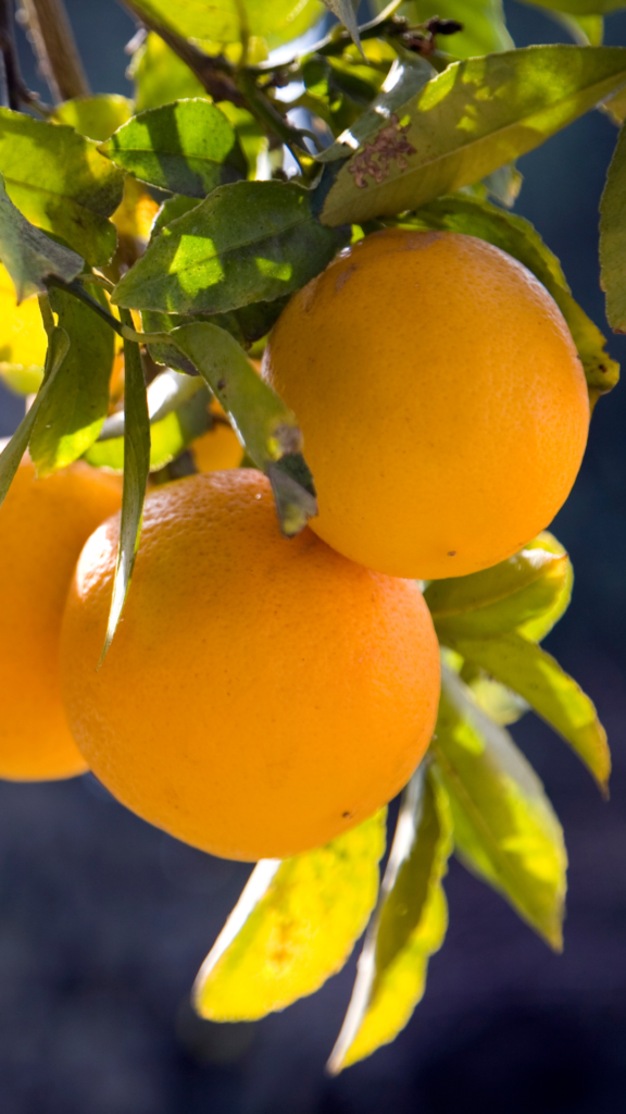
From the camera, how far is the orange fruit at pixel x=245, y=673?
Its depth is about 246 millimeters.
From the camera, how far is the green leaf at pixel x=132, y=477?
Its depth is about 227 millimeters.
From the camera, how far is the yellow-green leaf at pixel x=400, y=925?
Its depth is about 309 millimeters.
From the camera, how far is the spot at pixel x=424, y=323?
Its depth is about 230 millimeters.
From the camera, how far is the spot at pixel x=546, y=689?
Its depth is about 306 millimeters.
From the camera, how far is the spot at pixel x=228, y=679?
Its depth is about 246 millimeters.
